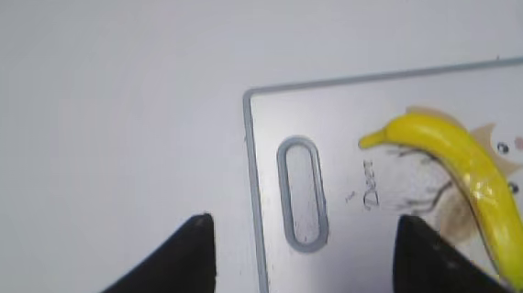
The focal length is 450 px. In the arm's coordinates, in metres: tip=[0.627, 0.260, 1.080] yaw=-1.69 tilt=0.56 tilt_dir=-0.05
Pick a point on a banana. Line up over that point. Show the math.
Banana: pixel (463, 180)
Going straight down, the gripper lands at: (311, 229)
Error right in the image ≈ 0.133 m
Error up in the image ≈ 0.045 m
Image right, in the arm's axes = (cos(yaw), sin(yaw)) = (cos(-1.69), sin(-1.69)) = (-0.119, -0.993)
Image up, in the arm's axes = (-sin(yaw), cos(yaw)) = (0.993, -0.119)
Move = error right · image right + error up · image up = 0.133 · (-0.119, -0.993) + 0.045 · (0.993, -0.119) = (0.029, -0.137) m
Goal = tip + move = (0.627, 0.260) + (0.029, -0.137) = (0.656, 0.123) m
Length of the move = √(0.029² + (-0.137)²) = 0.140 m
Lined up to begin with (within 0.02 m)? 0.140 ≥ 0.02, so no
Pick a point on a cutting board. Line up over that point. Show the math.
Cutting board: pixel (267, 263)
Going straight down, the gripper lands at: (311, 229)
Error right in the image ≈ -0.041 m
Error up in the image ≈ -0.031 m
Image right, in the arm's axes = (cos(yaw), sin(yaw)) = (cos(-1.69), sin(-1.69)) = (-0.119, -0.993)
Image up, in the arm's axes = (-sin(yaw), cos(yaw)) = (0.993, -0.119)
Move = error right · image right + error up · image up = -0.041 · (-0.119, -0.993) + (-0.031) · (0.993, -0.119) = (-0.026, 0.044) m
Goal = tip + move = (0.627, 0.260) + (-0.026, 0.044) = (0.601, 0.304) m
Length of the move = √((-0.026)² + 0.044²) = 0.051 m
Lined up to begin with (within 0.02 m)? 0.051 ≥ 0.02, so no
